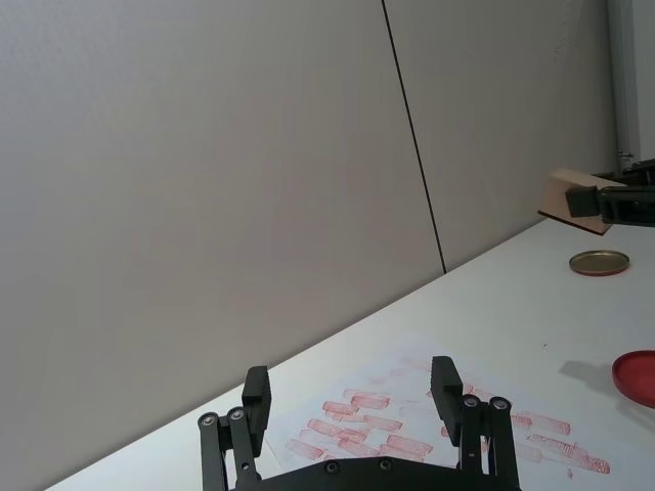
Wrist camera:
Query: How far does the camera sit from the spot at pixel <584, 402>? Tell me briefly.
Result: Depth: 0.341 metres.
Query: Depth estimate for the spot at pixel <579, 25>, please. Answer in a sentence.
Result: I'd say 0.703 metres.
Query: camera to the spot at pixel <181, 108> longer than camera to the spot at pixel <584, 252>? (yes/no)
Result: No
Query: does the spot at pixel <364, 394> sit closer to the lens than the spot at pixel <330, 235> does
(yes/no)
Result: Yes
